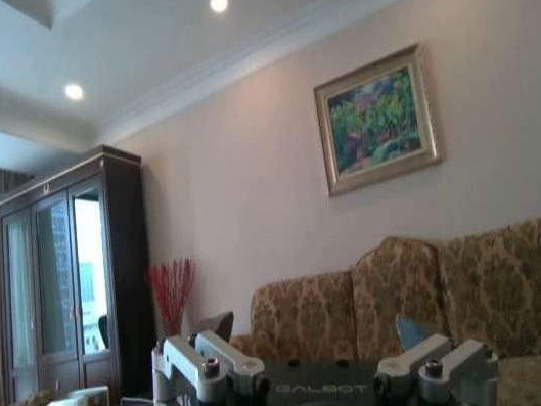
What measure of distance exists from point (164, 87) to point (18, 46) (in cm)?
107.2

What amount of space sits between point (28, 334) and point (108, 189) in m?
1.45

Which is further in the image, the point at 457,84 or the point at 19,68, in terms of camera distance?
the point at 19,68

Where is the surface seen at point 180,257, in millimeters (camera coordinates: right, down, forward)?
(-806, 368, 3058)

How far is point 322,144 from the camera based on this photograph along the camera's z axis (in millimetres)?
2531

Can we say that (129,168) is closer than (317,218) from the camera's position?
No

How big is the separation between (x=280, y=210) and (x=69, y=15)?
1.79 m

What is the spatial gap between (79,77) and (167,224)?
118.3 cm

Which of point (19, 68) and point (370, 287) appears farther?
point (19, 68)

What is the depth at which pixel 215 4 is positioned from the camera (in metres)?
2.50

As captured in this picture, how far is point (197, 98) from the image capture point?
3136 mm

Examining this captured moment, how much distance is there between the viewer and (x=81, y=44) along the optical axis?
2627 mm

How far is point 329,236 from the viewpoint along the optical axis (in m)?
2.47

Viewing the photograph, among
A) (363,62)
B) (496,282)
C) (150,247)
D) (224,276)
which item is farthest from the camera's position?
(150,247)

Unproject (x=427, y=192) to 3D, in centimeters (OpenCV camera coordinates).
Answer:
(107.6, -5.3, 219.6)

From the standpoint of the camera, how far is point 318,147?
2574 mm

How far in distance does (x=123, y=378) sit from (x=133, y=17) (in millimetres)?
2093

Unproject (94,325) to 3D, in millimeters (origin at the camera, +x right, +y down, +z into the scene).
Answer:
(-1501, 790, 2924)

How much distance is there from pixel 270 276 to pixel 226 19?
5.093ft

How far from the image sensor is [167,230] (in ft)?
10.34

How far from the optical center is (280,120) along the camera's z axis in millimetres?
2740

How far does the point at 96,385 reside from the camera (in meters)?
2.82

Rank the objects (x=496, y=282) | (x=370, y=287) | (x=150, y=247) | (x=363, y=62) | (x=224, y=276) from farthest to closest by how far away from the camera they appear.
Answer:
(x=150, y=247)
(x=224, y=276)
(x=363, y=62)
(x=370, y=287)
(x=496, y=282)
